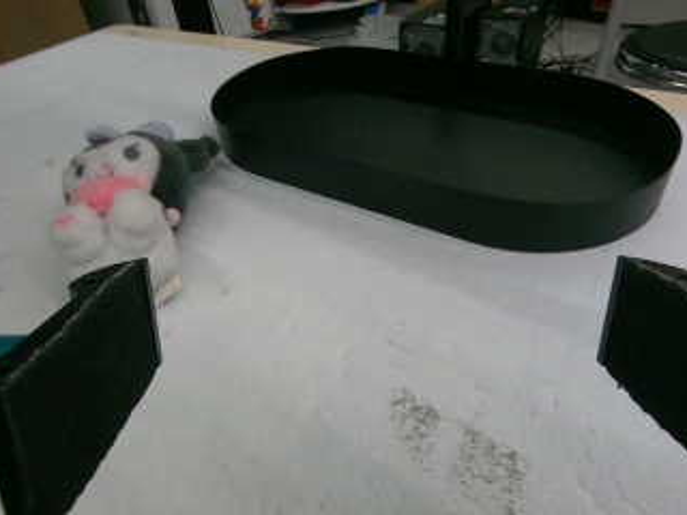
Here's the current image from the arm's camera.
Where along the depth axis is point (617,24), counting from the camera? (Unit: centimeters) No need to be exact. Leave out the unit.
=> 147
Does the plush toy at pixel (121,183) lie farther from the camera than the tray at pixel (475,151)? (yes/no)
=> no
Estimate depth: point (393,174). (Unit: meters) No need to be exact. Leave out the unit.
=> 0.24
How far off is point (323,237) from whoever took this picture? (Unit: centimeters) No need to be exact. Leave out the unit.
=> 25
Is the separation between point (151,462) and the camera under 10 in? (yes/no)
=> yes
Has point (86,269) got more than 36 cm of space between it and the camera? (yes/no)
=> no
